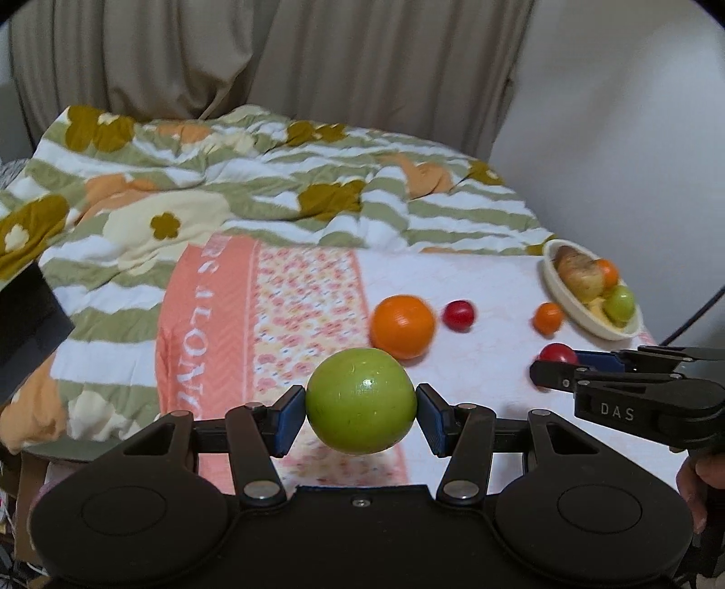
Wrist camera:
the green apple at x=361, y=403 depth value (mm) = 127
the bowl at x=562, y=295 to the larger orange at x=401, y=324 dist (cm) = 25.3
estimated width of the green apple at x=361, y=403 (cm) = 4.6
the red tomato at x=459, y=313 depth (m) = 0.325
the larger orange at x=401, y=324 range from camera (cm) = 27.5
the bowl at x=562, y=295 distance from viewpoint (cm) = 38.2
